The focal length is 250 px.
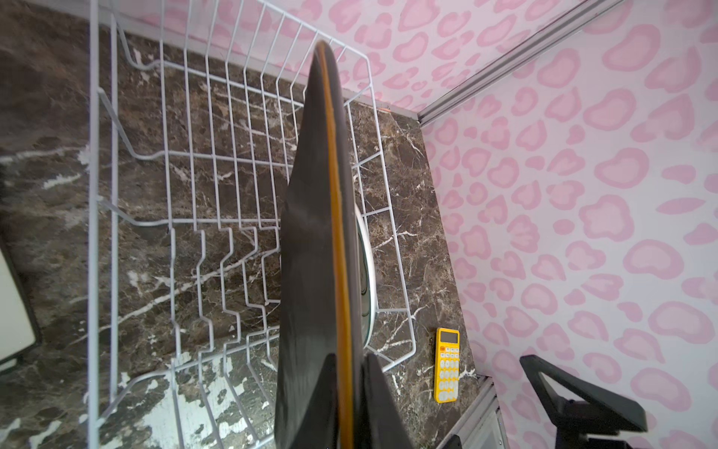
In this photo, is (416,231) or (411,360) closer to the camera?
(411,360)

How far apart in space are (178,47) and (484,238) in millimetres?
750

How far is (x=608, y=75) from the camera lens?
492 millimetres

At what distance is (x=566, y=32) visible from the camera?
20.34 inches

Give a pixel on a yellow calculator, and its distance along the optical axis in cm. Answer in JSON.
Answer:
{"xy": [446, 363], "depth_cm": 56.3}

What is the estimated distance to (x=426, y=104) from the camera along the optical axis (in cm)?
73.1

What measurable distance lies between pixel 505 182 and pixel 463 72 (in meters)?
0.278

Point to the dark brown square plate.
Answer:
(310, 271)

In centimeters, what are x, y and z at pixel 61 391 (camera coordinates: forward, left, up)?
(22.7, 26.0, -14.1)

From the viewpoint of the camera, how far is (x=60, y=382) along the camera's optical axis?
22.7 centimetres

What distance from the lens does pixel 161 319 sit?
0.280 metres

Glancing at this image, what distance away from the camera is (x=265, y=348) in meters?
0.342

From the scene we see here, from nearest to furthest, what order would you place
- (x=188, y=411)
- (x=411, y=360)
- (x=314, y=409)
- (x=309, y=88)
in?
(x=314, y=409) → (x=309, y=88) → (x=188, y=411) → (x=411, y=360)

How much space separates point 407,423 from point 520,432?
1.400 ft

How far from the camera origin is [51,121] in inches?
10.11

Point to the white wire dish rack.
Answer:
[93, 195]

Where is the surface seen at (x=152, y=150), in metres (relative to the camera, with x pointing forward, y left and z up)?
(0.307, 0.240, 0.084)

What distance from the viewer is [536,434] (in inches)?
25.12

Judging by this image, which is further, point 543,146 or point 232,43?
point 543,146

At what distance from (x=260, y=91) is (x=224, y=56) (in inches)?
2.63
